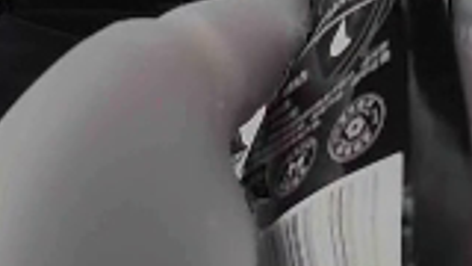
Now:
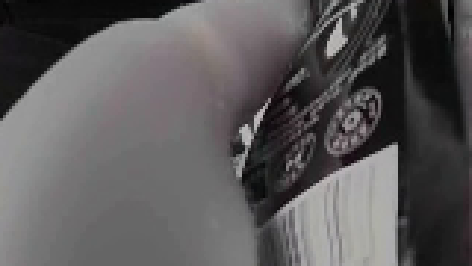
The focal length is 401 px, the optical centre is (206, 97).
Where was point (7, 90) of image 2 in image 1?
[6, 79]
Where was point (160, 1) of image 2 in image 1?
out of view
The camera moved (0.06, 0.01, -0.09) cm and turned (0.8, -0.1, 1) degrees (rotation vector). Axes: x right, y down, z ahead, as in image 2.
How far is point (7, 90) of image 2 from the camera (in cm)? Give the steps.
In image 1: (6, 79)
Lens distortion: too large to triangulate
Depth ≈ 119.2 cm
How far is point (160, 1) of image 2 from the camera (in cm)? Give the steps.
In image 1: out of view, so can't triangulate
Depth ≈ 127.9 cm
